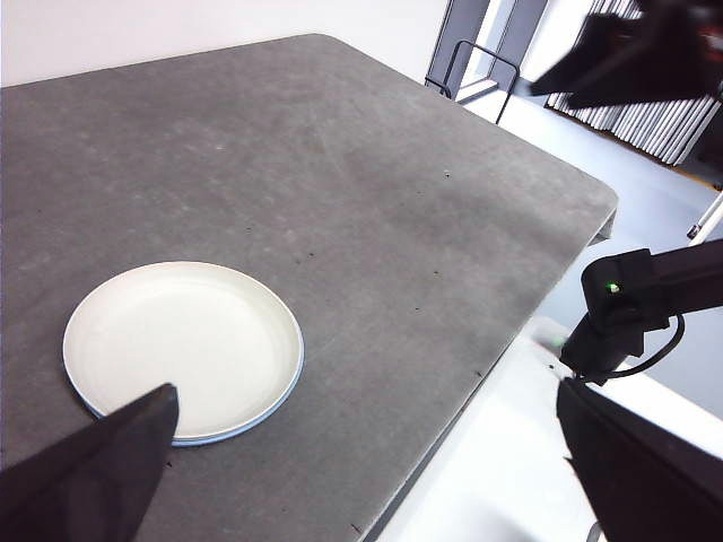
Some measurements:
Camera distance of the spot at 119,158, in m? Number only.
0.690
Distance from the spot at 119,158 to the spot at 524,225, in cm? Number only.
59.9
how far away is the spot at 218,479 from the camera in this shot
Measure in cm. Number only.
41.6
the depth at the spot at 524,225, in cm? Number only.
81.5
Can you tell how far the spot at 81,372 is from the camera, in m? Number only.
0.446
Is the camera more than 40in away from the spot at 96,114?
No
